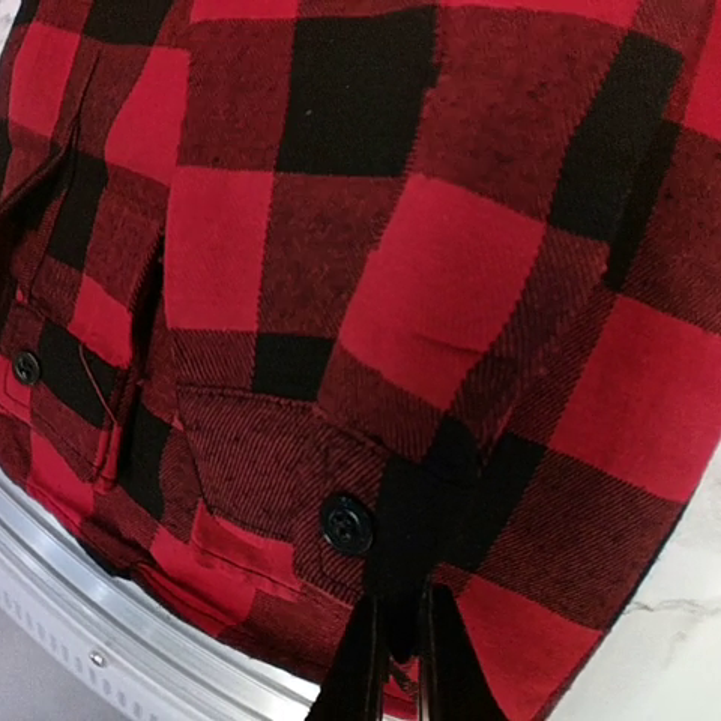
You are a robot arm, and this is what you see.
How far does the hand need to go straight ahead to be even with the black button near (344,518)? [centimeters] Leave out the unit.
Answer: 1.4
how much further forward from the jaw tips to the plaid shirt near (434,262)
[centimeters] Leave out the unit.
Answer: 2.4
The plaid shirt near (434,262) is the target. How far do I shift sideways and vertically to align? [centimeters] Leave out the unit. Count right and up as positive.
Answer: [+0.8, +6.4]
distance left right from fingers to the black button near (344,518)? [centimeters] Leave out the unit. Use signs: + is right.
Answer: -0.8
